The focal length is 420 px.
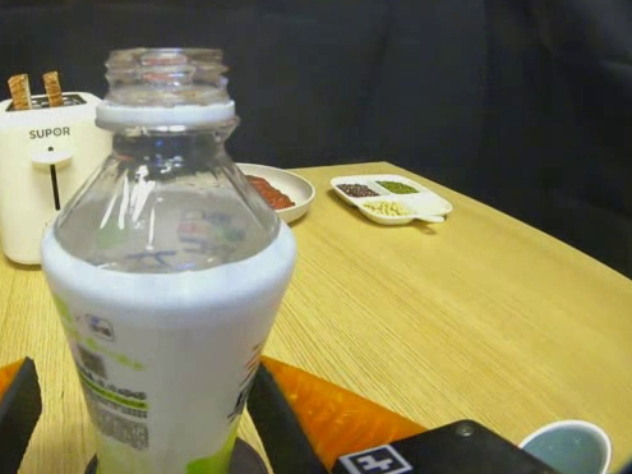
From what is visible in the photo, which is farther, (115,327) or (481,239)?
(481,239)

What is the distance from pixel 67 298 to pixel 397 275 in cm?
37.7

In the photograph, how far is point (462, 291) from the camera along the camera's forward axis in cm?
42.0

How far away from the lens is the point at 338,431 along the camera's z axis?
0.108 m

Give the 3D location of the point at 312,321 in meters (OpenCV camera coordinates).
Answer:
(0.000, 0.077, 0.338)

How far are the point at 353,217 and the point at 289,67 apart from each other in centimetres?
35.5

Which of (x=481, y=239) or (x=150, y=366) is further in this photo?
(x=481, y=239)

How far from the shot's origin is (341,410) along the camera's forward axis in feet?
0.394

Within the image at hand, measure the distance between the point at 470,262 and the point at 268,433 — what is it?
41.0 cm

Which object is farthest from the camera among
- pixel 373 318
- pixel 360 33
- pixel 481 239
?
pixel 360 33

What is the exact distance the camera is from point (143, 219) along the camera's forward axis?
0.268 ft

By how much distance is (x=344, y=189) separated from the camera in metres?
0.593

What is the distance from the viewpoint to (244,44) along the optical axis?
0.621 meters

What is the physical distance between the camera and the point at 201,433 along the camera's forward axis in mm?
110

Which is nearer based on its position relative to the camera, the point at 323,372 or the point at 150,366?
the point at 150,366

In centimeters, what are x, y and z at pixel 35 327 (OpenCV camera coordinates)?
(-19.6, 8.4, 24.9)

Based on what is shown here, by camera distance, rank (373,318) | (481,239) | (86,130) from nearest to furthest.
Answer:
1. (86,130)
2. (373,318)
3. (481,239)

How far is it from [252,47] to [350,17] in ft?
0.804

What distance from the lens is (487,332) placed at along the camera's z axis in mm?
364

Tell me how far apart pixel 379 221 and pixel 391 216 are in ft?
0.055

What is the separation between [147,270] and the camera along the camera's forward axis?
7.7cm

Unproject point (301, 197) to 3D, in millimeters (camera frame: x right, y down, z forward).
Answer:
(-18, -58, 545)

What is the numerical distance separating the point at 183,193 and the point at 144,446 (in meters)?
0.091
